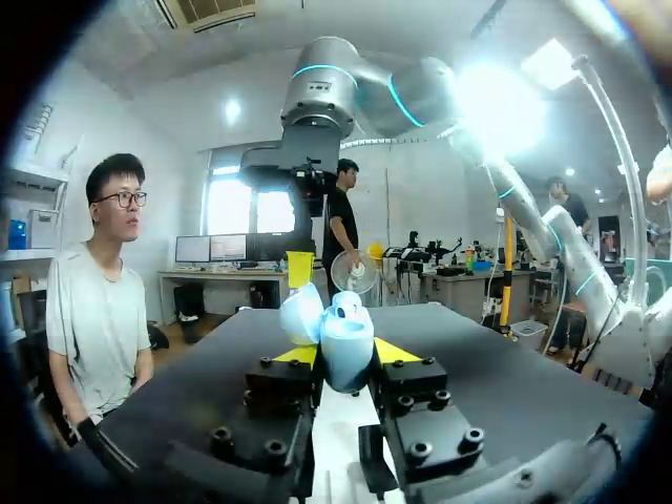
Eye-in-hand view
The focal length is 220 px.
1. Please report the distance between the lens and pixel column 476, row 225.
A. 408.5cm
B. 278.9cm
B. 278.9cm
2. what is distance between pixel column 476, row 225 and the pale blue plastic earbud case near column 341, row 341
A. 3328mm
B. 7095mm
A. 3328mm
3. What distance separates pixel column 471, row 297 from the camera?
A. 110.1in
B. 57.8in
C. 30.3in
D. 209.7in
B. 57.8in
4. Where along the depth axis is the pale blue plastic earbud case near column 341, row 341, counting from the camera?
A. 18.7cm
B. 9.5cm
B. 9.5cm
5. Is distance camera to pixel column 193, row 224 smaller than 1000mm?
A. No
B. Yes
A. No
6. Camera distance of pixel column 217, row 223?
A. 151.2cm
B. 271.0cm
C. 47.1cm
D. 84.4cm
B. 271.0cm
